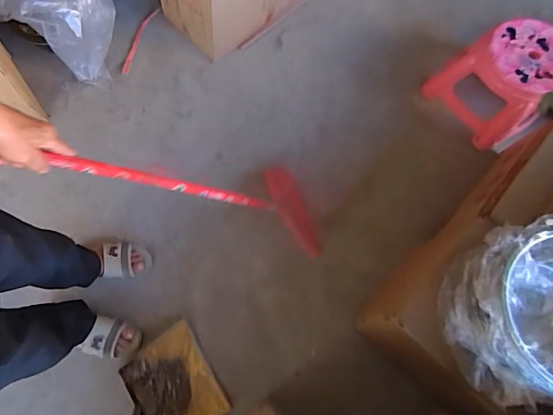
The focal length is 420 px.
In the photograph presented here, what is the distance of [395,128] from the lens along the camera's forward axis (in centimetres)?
147.2

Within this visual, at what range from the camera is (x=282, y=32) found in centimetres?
149.3

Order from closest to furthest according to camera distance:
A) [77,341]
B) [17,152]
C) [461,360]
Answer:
[17,152]
[461,360]
[77,341]

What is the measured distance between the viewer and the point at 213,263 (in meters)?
1.262

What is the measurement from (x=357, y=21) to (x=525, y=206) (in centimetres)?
85.3

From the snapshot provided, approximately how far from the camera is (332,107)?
1.450m

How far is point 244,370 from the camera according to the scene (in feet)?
3.979

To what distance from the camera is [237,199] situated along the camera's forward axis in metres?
1.039

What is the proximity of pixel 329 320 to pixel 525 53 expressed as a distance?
0.950 metres

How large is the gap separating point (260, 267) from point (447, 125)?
788 mm

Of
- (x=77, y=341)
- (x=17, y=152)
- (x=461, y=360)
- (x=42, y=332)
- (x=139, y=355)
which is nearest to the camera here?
(x=17, y=152)

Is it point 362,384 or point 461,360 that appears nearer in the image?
point 461,360

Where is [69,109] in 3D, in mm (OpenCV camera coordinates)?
(-720, -340, 1349)

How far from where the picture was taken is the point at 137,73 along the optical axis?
1.466 m

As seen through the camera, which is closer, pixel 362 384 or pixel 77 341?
pixel 77 341

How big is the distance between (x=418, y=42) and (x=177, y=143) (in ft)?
3.043

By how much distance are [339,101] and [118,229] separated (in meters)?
0.838

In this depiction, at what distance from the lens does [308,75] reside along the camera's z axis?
1475 millimetres

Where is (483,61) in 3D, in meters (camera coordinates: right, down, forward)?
(0.601, -0.443, 1.348)

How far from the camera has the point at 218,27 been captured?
1.304 metres

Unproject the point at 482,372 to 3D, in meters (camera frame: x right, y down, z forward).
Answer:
(0.374, 0.306, 0.907)

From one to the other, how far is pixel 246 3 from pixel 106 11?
442mm

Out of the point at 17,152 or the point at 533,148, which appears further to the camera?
the point at 533,148
